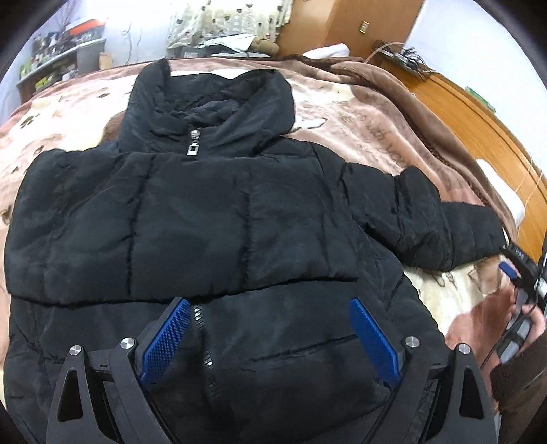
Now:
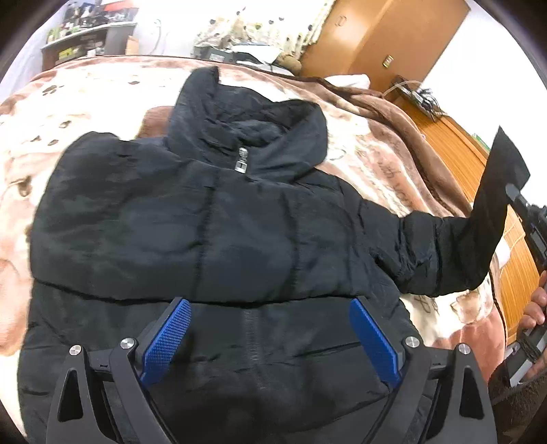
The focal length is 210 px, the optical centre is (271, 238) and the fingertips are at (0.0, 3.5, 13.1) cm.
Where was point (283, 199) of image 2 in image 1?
[230, 173]
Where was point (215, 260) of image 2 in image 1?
[144, 252]
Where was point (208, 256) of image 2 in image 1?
[136, 249]
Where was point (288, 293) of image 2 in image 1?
[239, 282]
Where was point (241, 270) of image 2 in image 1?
[175, 260]
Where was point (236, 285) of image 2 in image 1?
[173, 278]
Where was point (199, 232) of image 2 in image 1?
[130, 224]
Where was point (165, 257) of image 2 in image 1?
[96, 255]
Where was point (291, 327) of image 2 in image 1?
[252, 323]
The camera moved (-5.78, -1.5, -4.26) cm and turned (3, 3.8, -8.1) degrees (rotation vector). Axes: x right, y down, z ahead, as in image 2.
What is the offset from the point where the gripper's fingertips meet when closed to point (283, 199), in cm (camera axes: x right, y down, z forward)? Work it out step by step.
Same point in image 1: (230, 173)
Lens distortion: small
Without the rotation = (230, 173) rotated by (-3, -3.8, 8.1) degrees = (225, 178)
Parallax in x = 225 - 283 = -58 px
Pixels from centre = 225 - 271 = -46 px
Depth = (focal length × move right - pixels from centre × move ahead) / parallax = (210 × (-5.78) - (-46) × (-4.26)) / (-58) = (-1213.8 - 195.96) / (-58) = -1409.76 / (-58) = 24.3 cm
Right of the camera = (x - centre x) × depth / focal length = (283 - 271) × 24.3 / 210 = 1.4 cm
Down from the camera = (y - centre y) × depth / focal length = (199 - 238) × 24.3 / 210 = -4.5 cm
Offset = (right, down, depth) - fingertips = (1.4, -4.5, 24.3) - (0.0, 3.5, 13.1) = (1.4, -8.0, 11.2) cm
Between the fingers? no
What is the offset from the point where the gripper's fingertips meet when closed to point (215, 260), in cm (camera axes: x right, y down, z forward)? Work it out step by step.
Same point in image 1: (144, 252)
Lens distortion: too large to triangulate
Depth by eye ≈ 17.3 cm
Right of the camera = (x - centre x) × depth / focal length = (215 - 271) × 17.3 / 210 = -4.6 cm
Down from the camera = (y - centre y) × depth / focal length = (260 - 238) × 17.3 / 210 = 1.8 cm
Offset = (right, down, depth) - fingertips = (-4.6, 1.8, 17.3) - (0.0, 3.5, 13.1) = (-4.6, -1.7, 4.2) cm
Between the fingers? no
